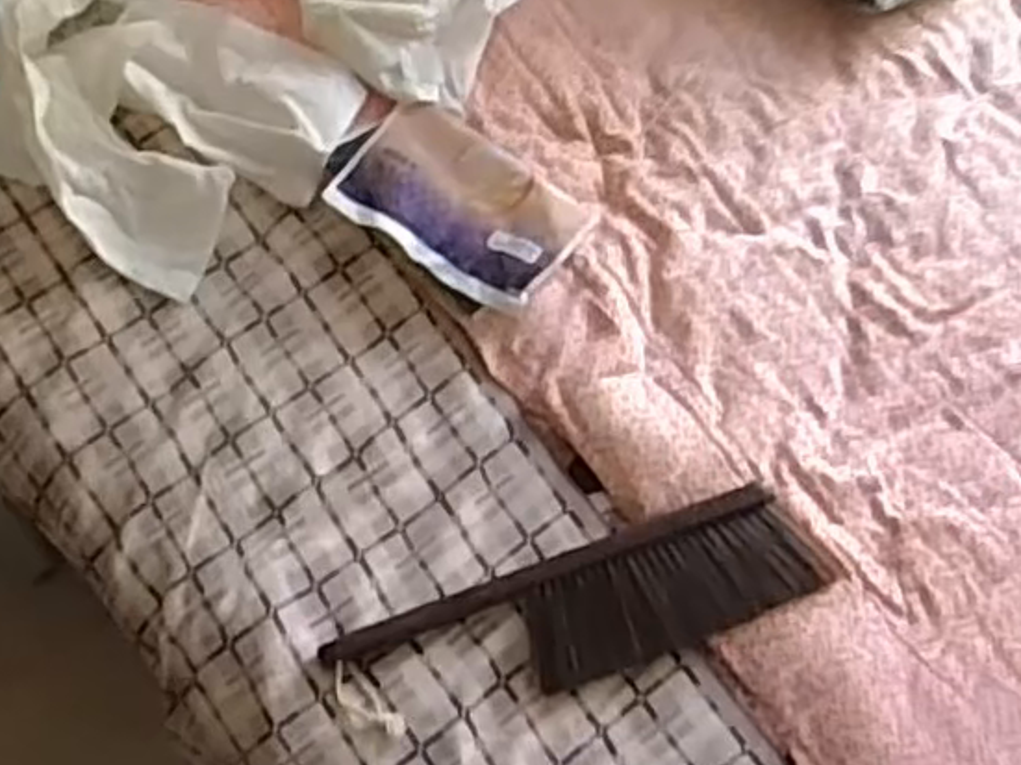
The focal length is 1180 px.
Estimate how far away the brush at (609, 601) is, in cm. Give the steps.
Edges: (328, 670), (783, 509)
True size across the view ≈ 35.7 cm
Size in pixels = √((783 − 328)² + (670 − 509)²) = 483 px
Depth = focal length × true size / size in pixels = 1180 × 35.7 / 483 = 87.2 cm
